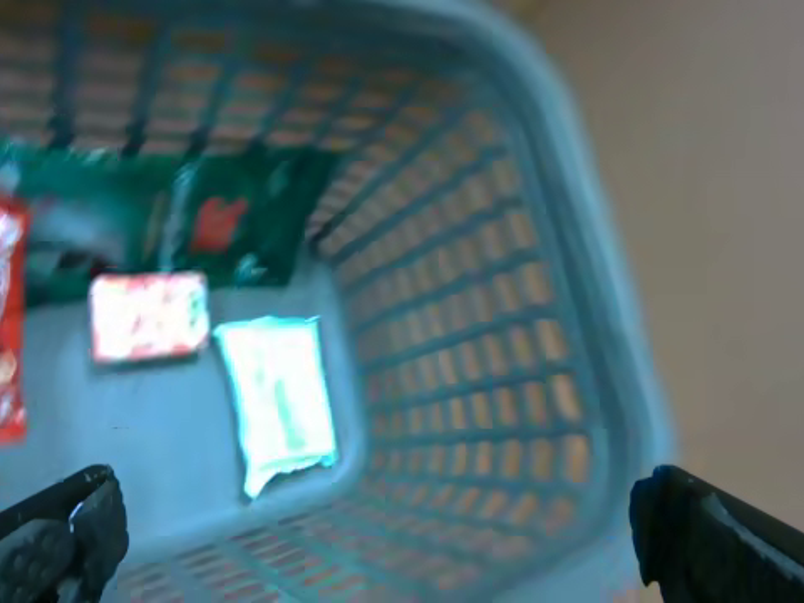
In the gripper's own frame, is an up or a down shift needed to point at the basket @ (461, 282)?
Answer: down
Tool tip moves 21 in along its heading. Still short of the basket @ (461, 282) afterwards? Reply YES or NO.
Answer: NO
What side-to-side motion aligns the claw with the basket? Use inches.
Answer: right 2.0
